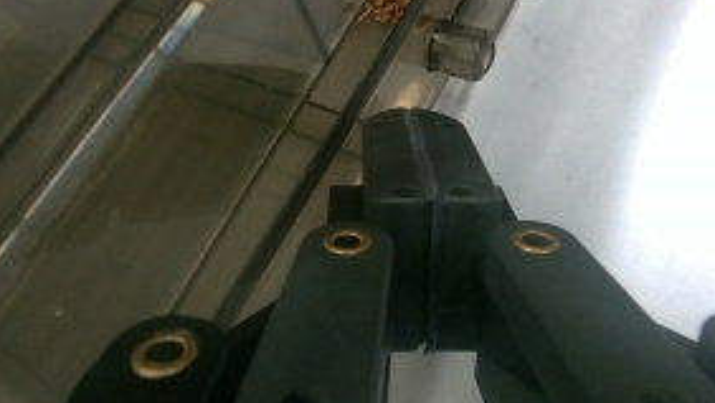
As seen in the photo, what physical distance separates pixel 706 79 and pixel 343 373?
105 mm

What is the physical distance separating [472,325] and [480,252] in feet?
0.035

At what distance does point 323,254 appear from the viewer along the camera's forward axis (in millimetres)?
68

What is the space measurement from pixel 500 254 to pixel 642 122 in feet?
0.218

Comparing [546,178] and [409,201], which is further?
[546,178]

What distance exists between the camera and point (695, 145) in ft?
0.353

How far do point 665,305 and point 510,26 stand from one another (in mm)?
72

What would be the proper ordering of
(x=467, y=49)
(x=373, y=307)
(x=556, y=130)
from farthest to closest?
(x=556, y=130) → (x=467, y=49) → (x=373, y=307)

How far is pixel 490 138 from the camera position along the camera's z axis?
0.120 meters

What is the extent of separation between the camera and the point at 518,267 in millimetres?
65

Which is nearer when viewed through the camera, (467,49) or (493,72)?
(467,49)

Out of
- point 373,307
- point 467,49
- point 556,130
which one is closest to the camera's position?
point 373,307

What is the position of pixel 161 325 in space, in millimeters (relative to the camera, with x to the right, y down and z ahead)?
(-21, 14, 62)

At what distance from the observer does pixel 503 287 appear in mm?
65

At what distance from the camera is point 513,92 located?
124 millimetres

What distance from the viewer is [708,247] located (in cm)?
10.0

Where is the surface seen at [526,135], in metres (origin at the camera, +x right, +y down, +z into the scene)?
(0.037, -0.014, 0.118)

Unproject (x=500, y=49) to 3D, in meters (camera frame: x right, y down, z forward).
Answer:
(0.035, -0.037, 0.130)

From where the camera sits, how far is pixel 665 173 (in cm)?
10.7

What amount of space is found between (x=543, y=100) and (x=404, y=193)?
62 millimetres

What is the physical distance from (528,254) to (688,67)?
0.258 ft

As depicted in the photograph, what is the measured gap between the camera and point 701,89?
11.2 centimetres

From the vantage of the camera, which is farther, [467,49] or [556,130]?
[556,130]
